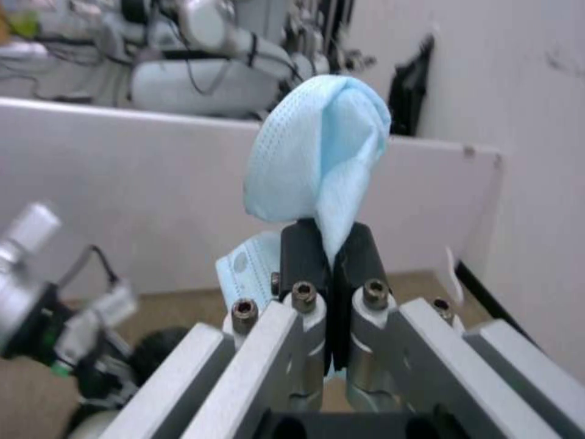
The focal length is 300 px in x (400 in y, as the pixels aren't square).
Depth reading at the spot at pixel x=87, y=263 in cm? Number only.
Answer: 76.6
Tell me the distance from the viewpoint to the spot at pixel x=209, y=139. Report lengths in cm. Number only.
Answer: 73.1
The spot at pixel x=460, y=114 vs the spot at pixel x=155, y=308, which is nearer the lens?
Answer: spot at pixel x=155, y=308
